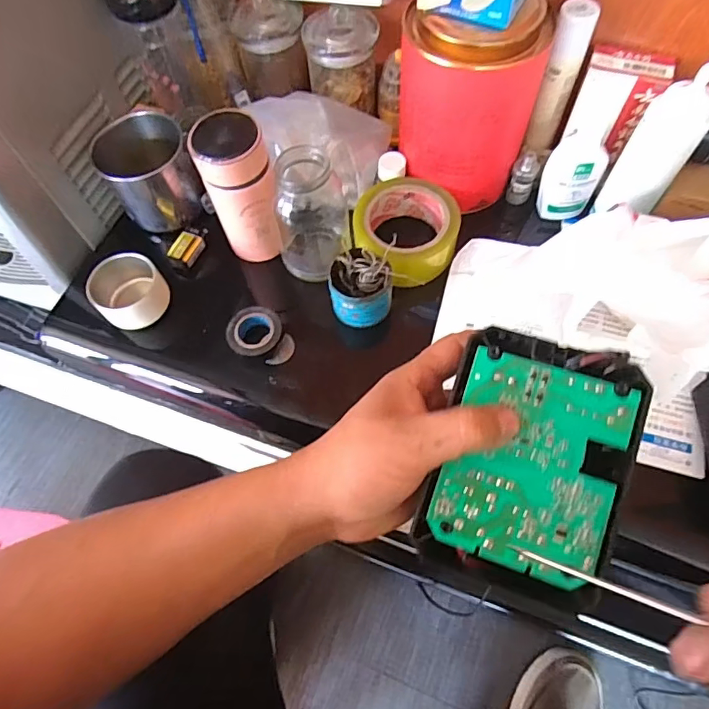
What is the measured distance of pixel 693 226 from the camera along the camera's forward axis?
37.3 cm

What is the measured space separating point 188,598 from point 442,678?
0.577 m

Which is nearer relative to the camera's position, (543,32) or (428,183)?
(543,32)

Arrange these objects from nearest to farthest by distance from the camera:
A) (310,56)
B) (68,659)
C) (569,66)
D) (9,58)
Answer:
1. (68,659)
2. (9,58)
3. (569,66)
4. (310,56)

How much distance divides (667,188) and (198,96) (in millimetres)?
505

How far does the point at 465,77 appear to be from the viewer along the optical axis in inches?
16.75

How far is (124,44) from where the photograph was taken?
493 mm

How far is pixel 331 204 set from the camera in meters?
0.447

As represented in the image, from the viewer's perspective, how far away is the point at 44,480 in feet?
2.835

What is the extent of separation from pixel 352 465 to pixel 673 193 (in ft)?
1.402

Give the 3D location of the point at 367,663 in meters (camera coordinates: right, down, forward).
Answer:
(0.018, 0.444, 0.704)

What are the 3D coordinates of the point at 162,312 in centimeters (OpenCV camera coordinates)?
(-19.3, -4.2, 49.3)

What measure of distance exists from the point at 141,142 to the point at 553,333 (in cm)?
45.8

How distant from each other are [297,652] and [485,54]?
776mm

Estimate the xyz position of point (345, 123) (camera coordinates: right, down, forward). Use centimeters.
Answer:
(-1.0, -25.0, 53.0)

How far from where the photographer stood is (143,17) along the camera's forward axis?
469 mm

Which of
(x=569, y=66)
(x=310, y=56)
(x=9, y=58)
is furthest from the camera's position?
(x=310, y=56)

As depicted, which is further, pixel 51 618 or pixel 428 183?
pixel 428 183

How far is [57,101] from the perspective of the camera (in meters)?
0.458

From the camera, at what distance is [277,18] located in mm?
519

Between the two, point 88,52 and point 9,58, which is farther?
point 88,52

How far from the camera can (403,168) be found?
515 millimetres

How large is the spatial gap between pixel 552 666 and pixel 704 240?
1.879ft
